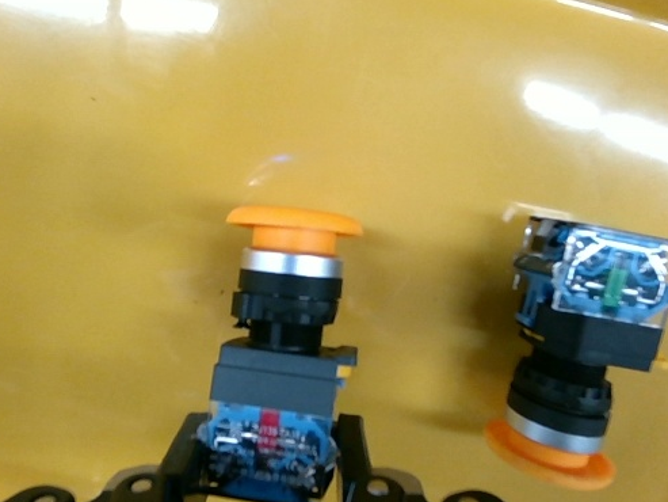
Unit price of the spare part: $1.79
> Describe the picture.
A black gripper holds a push-button switch with an orange mushroom-shaped head, and a similar switch lies to its right on a shiny yellow surface.
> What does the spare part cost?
$1.79
> So how far away from us is the spot at pixel (x=306, y=14) in this picture, in m? Leave out the unit.
0.156
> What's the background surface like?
It is a smooth, glossy yellow surface with bright light reflections.
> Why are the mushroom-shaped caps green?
They're orange, not green.
